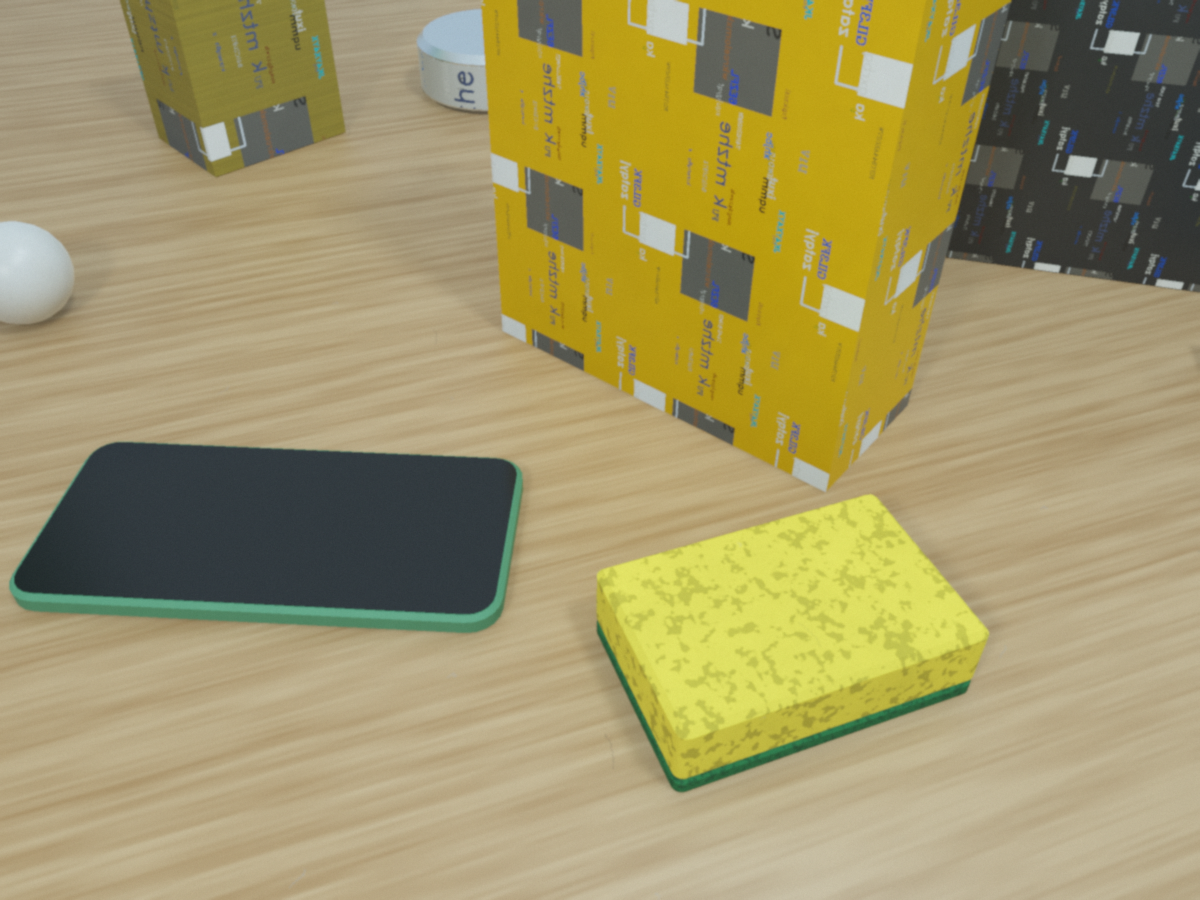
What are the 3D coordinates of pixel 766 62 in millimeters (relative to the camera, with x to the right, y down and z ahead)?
(48, -112, 303)

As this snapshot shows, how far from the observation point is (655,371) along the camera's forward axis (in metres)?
0.402

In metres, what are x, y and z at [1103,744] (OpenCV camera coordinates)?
(0.144, 0.084, 0.300)

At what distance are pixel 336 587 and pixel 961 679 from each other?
0.192 m

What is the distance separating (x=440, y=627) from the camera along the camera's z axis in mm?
326

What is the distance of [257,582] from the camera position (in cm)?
33.4

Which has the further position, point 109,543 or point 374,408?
point 374,408

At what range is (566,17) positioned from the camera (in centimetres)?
34.1

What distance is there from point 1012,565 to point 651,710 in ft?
0.470

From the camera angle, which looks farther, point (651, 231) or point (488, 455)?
point (488, 455)

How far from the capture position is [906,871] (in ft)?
0.891

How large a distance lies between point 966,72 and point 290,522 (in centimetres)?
25.6

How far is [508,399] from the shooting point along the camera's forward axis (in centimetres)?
41.8

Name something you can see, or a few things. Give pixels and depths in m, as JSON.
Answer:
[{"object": "sponge", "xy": [783, 638], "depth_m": 0.292}]

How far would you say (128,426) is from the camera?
40.4 cm

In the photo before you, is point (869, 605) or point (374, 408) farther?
point (374, 408)

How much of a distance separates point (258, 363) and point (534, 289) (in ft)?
0.390

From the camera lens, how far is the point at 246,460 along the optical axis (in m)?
0.377
